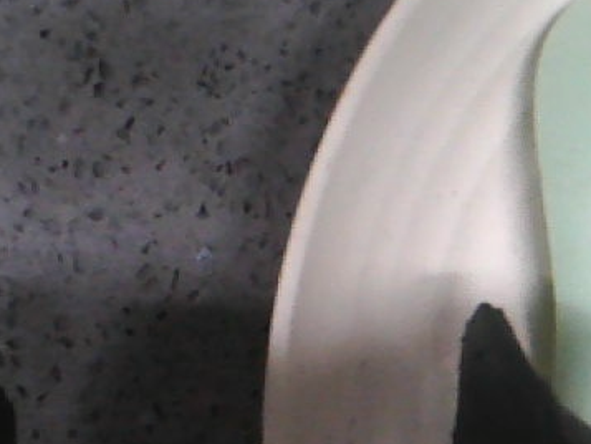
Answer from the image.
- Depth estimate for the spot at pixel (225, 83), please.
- about 14.6 cm
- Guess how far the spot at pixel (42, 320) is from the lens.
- about 13.8 cm
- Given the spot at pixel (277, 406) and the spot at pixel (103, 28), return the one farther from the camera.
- the spot at pixel (103, 28)
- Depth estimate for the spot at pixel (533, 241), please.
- about 15.1 cm
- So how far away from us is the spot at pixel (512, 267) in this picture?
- about 15.0 cm
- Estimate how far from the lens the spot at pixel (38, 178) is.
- about 14.0 cm
